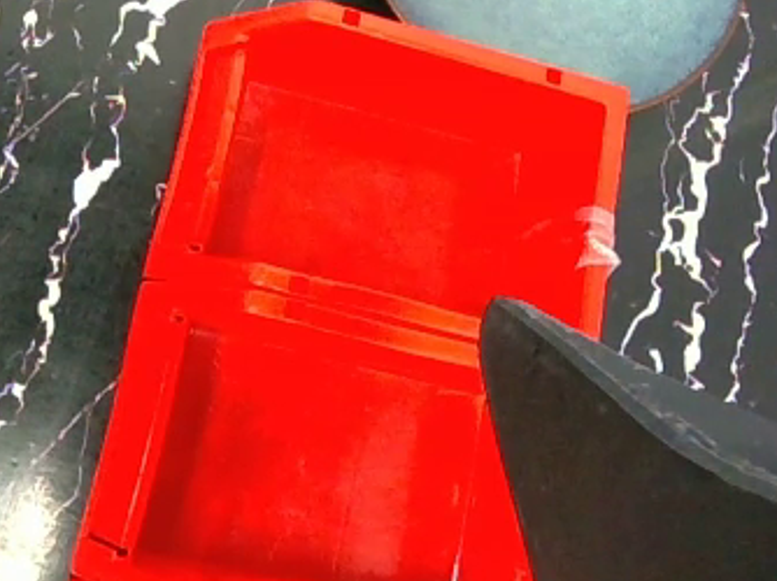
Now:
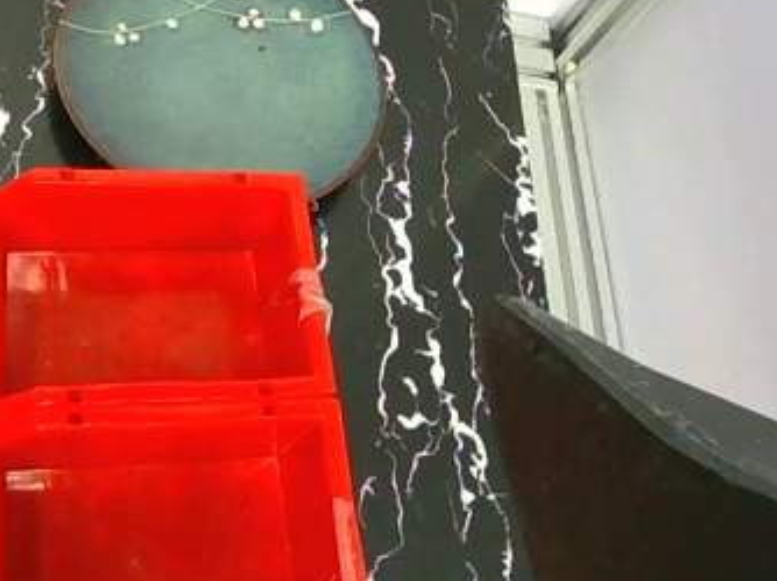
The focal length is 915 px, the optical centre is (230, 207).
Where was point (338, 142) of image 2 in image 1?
[663, 51]
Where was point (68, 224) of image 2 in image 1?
[329, 70]
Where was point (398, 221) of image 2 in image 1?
[701, 164]
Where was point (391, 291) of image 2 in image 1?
[668, 245]
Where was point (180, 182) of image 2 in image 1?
[480, 61]
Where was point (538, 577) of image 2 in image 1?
on the gripper
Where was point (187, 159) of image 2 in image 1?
[477, 23]
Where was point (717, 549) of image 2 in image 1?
on the gripper
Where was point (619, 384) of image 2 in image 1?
on the gripper
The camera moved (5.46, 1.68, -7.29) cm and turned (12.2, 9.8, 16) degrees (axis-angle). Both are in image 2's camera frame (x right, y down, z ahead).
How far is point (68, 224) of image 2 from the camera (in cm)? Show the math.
Match in image 1: (329, 70)
Lens distortion: small
Corrected for the turn = (329, 70) rotated by (-12.2, -9.8, -16) degrees = (159, 264)
Disparity in x = 159 − 68 = 91 px
Pixels from centre = 159 − 230 = -71 px
Depth = (focal length × move right − pixels from centre × move ahead) ÷ disparity = (915 × 5.46 − (-71) × (-7.29)) ÷ 91 = (4995.9 − 517.59) ÷ 91 = 4478.31 ÷ 91 = 49.2 cm
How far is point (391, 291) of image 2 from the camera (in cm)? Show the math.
Match in image 1: (668, 245)
Lens distortion: small
Corrected for the turn = (668, 245) rotated by (-12.2, -9.8, -16) degrees = (516, 336)
Disparity in x = 516 − 391 = 125 px
Pixels from centre = 516 − 230 = 286 px
Depth = (focal length × move right − pixels from centre × move ahead) ÷ disparity = (915 × 5.46 − 286 × (-7.29)) ÷ 125 = (4995.9 − (-2084.94)) ÷ 125 = 7080.84 ÷ 125 = 56.6 cm
